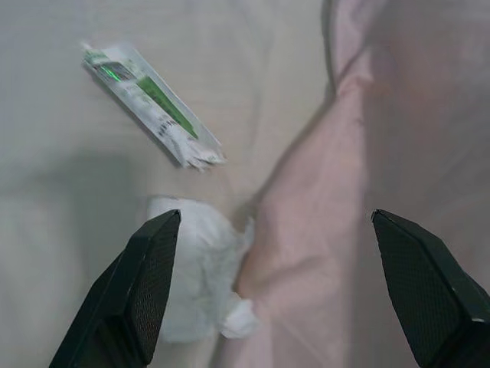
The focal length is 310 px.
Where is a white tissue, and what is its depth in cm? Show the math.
Pixel: (203, 306)
Opposite edges: (200, 202), (205, 336)
Size in the image = sqrt((205 - 200)**2 + (336 - 202)**2) = 134 px
Real size ~ 7.6 cm
Depth = focal length * real size / size in the image = 310 * 7.6 / 134 = 17.6 cm
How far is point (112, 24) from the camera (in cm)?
26.3
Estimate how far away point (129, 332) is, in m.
0.067
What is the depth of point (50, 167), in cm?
20.4
